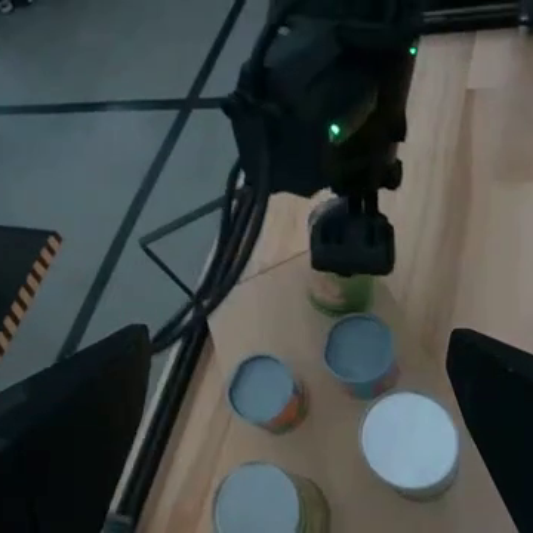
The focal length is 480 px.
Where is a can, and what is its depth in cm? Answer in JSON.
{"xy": [409, 444], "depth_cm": 33.0}
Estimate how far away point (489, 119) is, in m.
0.611
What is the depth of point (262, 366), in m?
0.442
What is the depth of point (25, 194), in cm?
234.0
